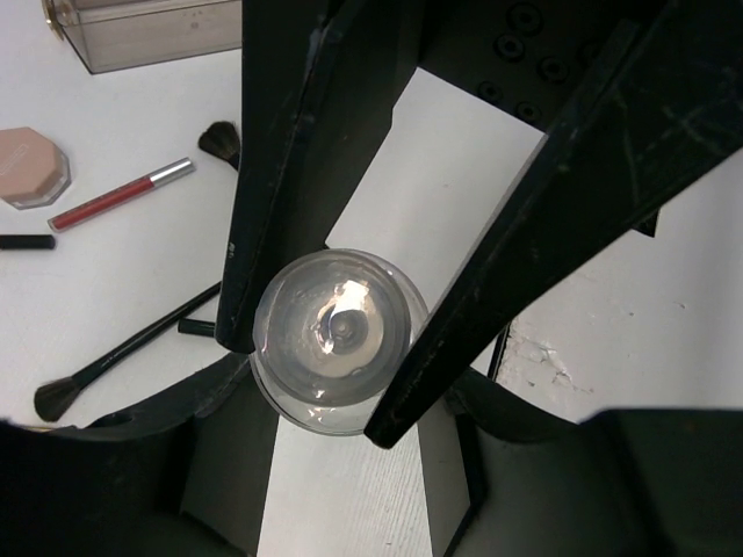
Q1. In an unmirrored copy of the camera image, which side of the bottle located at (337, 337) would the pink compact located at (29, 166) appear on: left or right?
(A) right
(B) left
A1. (B)

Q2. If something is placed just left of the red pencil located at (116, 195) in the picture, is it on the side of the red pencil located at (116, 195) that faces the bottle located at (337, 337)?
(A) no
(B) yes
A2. (A)

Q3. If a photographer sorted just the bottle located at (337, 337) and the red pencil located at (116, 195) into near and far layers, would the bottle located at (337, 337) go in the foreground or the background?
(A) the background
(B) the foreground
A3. (B)

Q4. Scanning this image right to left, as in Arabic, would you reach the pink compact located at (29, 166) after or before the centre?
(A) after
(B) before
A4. (A)

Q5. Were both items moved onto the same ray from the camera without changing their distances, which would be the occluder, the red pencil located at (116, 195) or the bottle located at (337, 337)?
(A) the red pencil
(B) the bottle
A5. (B)

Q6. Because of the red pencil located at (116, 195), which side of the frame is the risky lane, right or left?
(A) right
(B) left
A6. (B)

